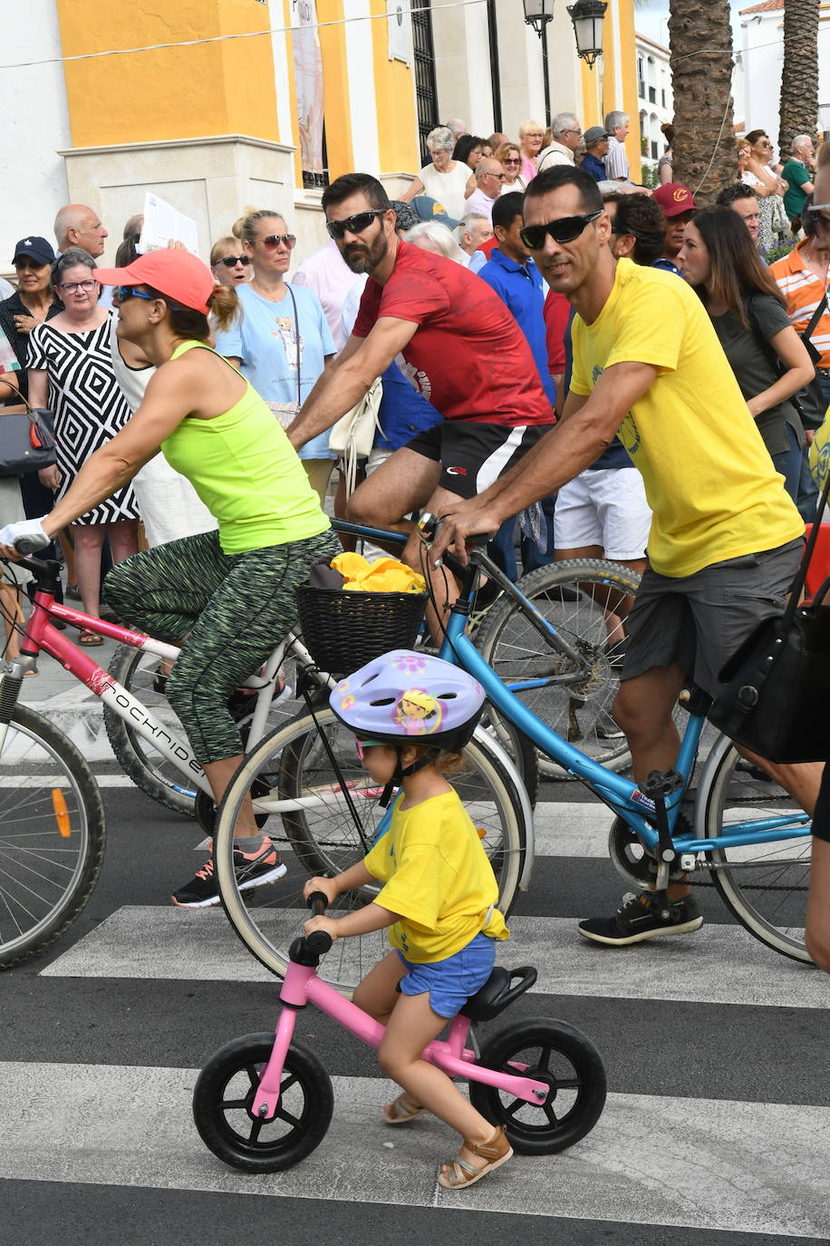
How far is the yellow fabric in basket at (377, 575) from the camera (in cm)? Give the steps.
Edges: (331, 567), (418, 573)
Actual size ≈ 23.3 cm
Size in the image = √((418 − 331)² + (573 − 567)²) = 87 px
Focal length ≈ 3050 px
Distance = focal length × actual size ÷ size in the image = 3050 × 23.3 ÷ 87 = 816.8 cm
